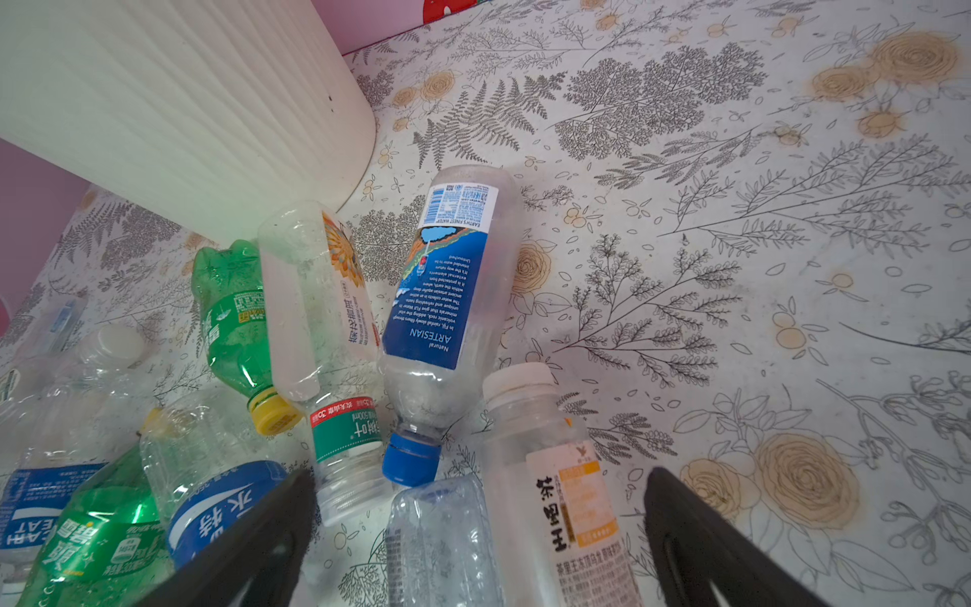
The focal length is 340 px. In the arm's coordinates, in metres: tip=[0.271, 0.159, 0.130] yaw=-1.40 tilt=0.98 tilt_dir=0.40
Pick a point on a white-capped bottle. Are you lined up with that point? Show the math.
White-capped bottle: at (557, 473)
Going straight down, the gripper lands at: (523, 487)
Gap right in the picture ~ 0.014 m
Gap up in the picture ~ 0.005 m
Picture right, in the arm's axes = (cos(yaw), sin(yaw)) = (cos(-1.40), sin(-1.40)) = (0.170, -0.985)
Picture up, in the arm's axes = (-sin(yaw), cos(yaw)) = (0.985, 0.170)
Move = gap right * picture right + gap up * picture up = 0.014 * (0.170, -0.985) + 0.005 * (0.985, 0.170) = (0.007, -0.013) m
Target = tip + move = (0.271, 0.159) + (0.007, -0.013) = (0.278, 0.146) m
Length of the move = sqrt(0.007**2 + (-0.013)**2) = 0.015 m
Lined up (within 0.02 m)? 0.015 < 0.02, so yes
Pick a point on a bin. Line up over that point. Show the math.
Bin: at (184, 104)
Going straight down, the gripper lands at: (523, 487)
Gap right in the picture ~ -0.190 m
Gap up in the picture ~ 0.206 m
Picture right, in the arm's axes = (cos(yaw), sin(yaw)) = (cos(-1.40), sin(-1.40)) = (0.170, -0.985)
Picture up, in the arm's axes = (-sin(yaw), cos(yaw)) = (0.985, 0.170)
Move = gap right * picture right + gap up * picture up = -0.190 * (0.170, -0.985) + 0.206 * (0.985, 0.170) = (0.171, 0.222) m
Target = tip + move = (0.271, 0.159) + (0.171, 0.222) = (0.442, 0.381) m
Length of the move = sqrt(0.171**2 + 0.222**2) = 0.280 m
Already lined up (within 0.02 m)? 0.280 >= 0.02, so no
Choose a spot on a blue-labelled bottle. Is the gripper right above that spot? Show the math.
Blue-labelled bottle: at (446, 294)
Going straight down, the gripper lands at: (523, 487)
Gap right in the picture ~ -0.035 m
Gap up in the picture ~ 0.087 m
Picture right, in the arm's axes = (cos(yaw), sin(yaw)) = (cos(-1.40), sin(-1.40)) = (0.170, -0.985)
Picture up, in the arm's axes = (-sin(yaw), cos(yaw)) = (0.985, 0.170)
Move = gap right * picture right + gap up * picture up = -0.035 * (0.170, -0.985) + 0.087 * (0.985, 0.170) = (0.080, 0.049) m
Target = tip + move = (0.271, 0.159) + (0.080, 0.049) = (0.351, 0.208) m
Length of the move = sqrt(0.080**2 + 0.049**2) = 0.094 m
Lined up (within 0.02 m)? 0.094 >= 0.02, so no
